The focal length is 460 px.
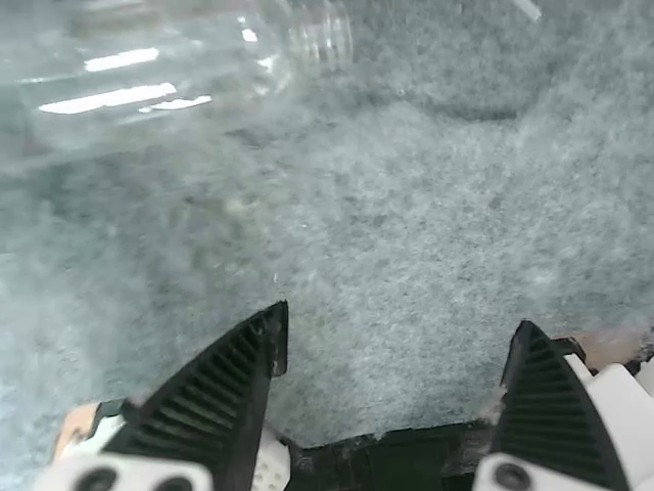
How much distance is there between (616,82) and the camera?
6.88 inches

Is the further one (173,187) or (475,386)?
(475,386)

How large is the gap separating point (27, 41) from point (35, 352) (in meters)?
0.14

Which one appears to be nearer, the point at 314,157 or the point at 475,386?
the point at 314,157

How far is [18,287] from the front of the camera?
0.652ft

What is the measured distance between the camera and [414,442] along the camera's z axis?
25.2 centimetres

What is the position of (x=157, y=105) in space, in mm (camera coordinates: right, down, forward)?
(-65, -51, 168)

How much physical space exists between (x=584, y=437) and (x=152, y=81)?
16.5 centimetres

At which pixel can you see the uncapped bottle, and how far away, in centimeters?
[153,72], 16.3 centimeters

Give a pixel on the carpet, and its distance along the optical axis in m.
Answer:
(410, 206), 0.191 m

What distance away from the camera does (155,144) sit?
17.5 cm

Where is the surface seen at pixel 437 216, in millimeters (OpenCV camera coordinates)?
(42, -13, 194)

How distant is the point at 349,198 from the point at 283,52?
60mm

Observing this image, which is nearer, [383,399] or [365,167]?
[365,167]

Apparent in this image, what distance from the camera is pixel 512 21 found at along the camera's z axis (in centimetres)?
16.4

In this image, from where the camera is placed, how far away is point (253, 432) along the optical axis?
3.94 inches

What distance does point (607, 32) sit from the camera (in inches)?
6.57

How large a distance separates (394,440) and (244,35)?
0.21 metres

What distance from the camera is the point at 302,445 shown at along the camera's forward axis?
25.0 centimetres
